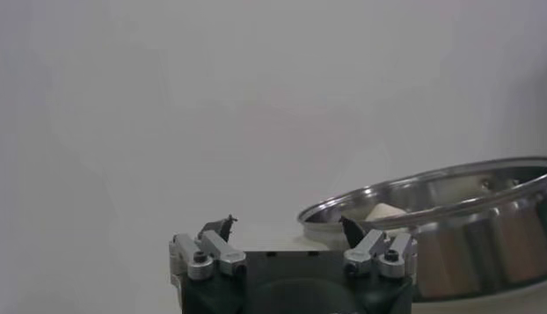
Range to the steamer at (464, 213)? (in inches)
8.9 inches

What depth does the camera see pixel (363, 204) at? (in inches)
18.4 inches

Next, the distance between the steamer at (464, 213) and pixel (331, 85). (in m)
0.488 metres

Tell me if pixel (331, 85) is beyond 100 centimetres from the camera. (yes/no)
no

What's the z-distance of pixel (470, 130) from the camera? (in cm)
75.1 centimetres

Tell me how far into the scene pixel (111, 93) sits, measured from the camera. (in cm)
54.9 centimetres

